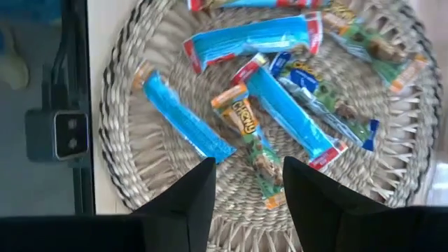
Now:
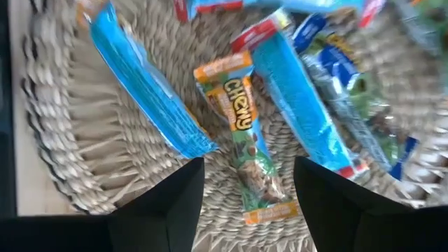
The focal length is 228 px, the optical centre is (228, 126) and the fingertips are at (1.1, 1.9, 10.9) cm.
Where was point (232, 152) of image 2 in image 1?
[246, 155]
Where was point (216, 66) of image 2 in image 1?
[225, 95]
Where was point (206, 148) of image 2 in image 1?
[227, 151]
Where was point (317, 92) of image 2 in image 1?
[295, 100]
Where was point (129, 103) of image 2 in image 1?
[170, 132]
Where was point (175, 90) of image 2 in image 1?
[199, 117]
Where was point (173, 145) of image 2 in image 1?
[205, 154]
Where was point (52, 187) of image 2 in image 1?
[121, 203]
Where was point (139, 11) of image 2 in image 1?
[169, 72]
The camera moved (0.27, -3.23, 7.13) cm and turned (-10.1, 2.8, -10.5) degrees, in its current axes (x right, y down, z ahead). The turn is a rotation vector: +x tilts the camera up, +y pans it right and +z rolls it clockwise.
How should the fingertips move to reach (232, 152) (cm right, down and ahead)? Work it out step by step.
In image 1: (246, 155)
Lens distortion: small
With the camera's turn undone = (246, 155) rotated by (10.1, -2.8, 10.5) degrees = (233, 117)
Shift in y = 117 − 152 = -35 px
Pixels from centre = 117 − 126 = -9 px
Depth = (focal length × move down − pixels from centre × move ahead) / shift = (228 × (-3.23) − (-9) × 7.13) / (-35) = (-736.44 − (-64.17)) / (-35) = -672.27 / (-35) = 19.2 cm
Right of the camera = (x − centre x) × depth / focal length = (232 − 228) × 19.2 / 228 = 0.3 cm
Down from the camera = (y − centre y) × depth / focal length = (152 − 126) × 19.2 / 228 = 2.2 cm
From the fingertips = (right, down, depth) − fingertips = (0.3, 2.2, 19.2) − (1.1, 1.9, 10.9) = (-0.8, 0.3, 8.3) cm
If I closed now, would that point be between the fingertips? no
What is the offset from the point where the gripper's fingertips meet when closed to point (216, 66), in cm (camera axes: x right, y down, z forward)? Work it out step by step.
In image 1: (225, 95)
Lens distortion: small, but the point shifts too little to triangulate reliably
Depth by eye ≈ 14.9 cm
Right of the camera = (x − centre x) × depth / focal length = (216 − 228) × 14.9 / 228 = -0.8 cm
Down from the camera = (y − centre y) × depth / focal length = (66 − 126) × 14.9 / 228 = -3.9 cm
From the fingertips = (right, down, depth) − fingertips = (-0.8, -3.9, 14.9) − (1.1, 1.9, 10.9) = (-1.9, -5.8, 4.0) cm
If I closed now, would that point be between the fingertips? no
